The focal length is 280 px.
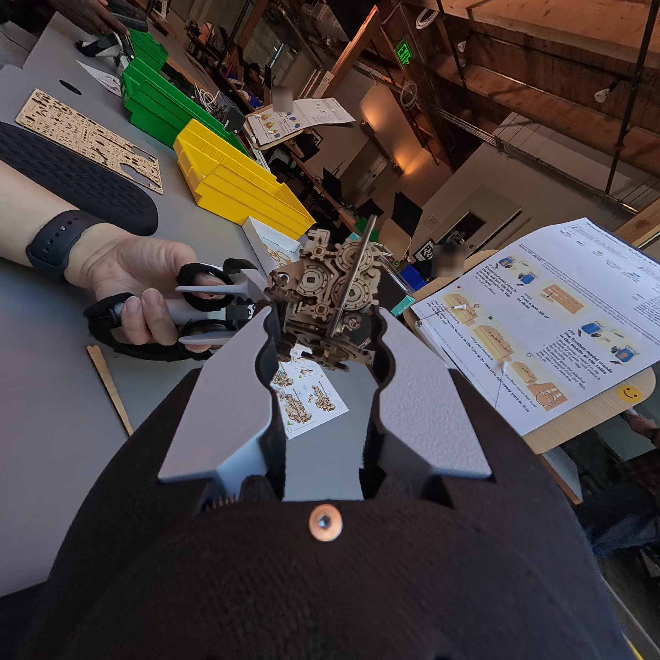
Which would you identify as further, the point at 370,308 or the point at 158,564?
the point at 370,308

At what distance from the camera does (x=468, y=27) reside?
12.513 feet

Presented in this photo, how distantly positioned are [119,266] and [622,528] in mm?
2614

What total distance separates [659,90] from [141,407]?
15.522ft

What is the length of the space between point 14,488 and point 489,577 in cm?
24.2

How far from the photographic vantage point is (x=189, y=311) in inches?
8.94

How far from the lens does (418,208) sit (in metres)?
2.03

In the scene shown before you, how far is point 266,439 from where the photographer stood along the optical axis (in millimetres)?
70

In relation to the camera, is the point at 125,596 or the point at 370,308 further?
the point at 370,308

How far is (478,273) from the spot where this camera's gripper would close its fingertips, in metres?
0.50

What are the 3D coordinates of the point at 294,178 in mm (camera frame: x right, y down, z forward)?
(-554, -2330, 4271)

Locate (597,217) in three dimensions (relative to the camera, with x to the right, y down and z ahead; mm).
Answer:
(3534, -1489, 3652)

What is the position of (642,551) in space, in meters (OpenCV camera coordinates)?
(4.103, 2.911, 3.638)

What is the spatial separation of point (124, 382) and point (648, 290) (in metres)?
0.72

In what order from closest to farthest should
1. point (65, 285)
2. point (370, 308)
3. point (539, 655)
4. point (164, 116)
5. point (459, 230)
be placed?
point (539, 655) < point (370, 308) < point (65, 285) < point (164, 116) < point (459, 230)

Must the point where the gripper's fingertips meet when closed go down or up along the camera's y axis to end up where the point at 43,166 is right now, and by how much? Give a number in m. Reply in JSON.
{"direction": "up", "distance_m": 0.177}

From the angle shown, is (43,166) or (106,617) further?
(43,166)

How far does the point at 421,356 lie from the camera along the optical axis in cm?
9.7

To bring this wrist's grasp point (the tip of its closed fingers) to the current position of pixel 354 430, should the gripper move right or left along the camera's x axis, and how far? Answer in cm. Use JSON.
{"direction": "right", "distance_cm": 3.7}

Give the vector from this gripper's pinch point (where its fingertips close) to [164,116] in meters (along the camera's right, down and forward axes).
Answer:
(-0.395, -0.499, 0.510)

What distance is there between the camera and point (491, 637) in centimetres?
3.8

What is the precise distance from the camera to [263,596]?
0.04 m

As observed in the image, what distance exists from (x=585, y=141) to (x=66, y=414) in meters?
5.32

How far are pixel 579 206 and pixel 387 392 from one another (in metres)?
5.34

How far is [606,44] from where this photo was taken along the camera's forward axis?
2388mm

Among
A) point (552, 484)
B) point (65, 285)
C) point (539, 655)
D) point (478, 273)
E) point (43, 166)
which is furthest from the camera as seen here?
point (478, 273)

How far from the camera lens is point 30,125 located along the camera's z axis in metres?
0.38
